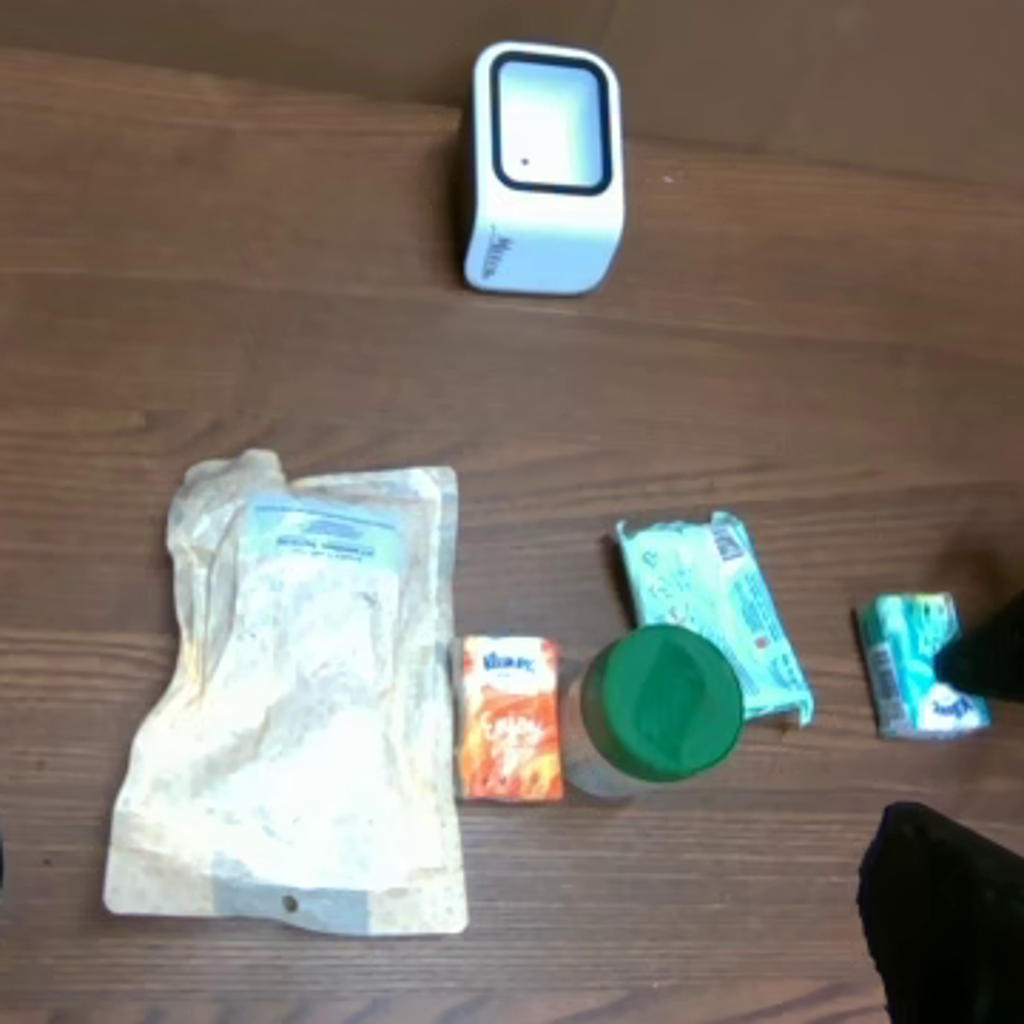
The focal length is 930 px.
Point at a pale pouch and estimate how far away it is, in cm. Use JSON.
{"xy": [288, 800], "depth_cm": 40.5}
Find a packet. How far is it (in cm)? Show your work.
Position in the image: (510, 763)
Edge pixels: (506, 637), (511, 799)
Size in pixels = sqrt((511 - 506)^2 + (799 - 637)^2) = 162 px
Real size: about 7.5 cm
Distance = focal length * real size / size in pixels = 930 * 7.5 / 162 = 43.1 cm
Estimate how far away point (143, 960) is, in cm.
39.3
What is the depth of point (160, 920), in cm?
40.0
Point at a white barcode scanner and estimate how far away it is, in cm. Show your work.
Position in the image: (541, 123)
Edge pixels: (467, 169), (621, 169)
Size in pixels = 621 - 467 = 154 px
Real size: about 9.1 cm
Distance = focal length * real size / size in pixels = 930 * 9.1 / 154 = 55.0 cm
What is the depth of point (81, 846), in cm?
40.5
